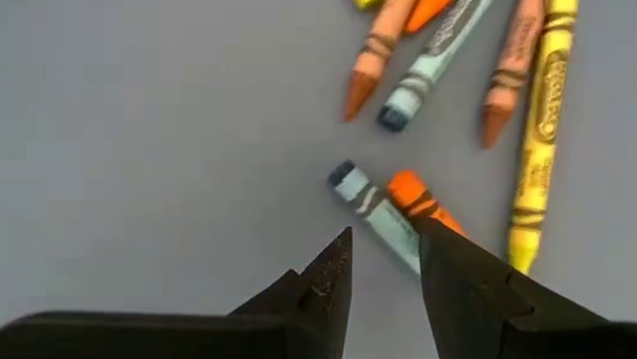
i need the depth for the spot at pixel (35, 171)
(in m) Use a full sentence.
The spot at pixel (35, 171) is at a depth of 0.104 m.
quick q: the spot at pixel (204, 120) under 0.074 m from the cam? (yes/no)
No
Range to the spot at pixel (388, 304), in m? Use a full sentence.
Along the camera's viewing axis, the spot at pixel (388, 304) is 0.114 m out.
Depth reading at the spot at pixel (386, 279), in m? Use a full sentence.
Relative to the camera, the spot at pixel (386, 279) sits at a depth of 0.114 m.
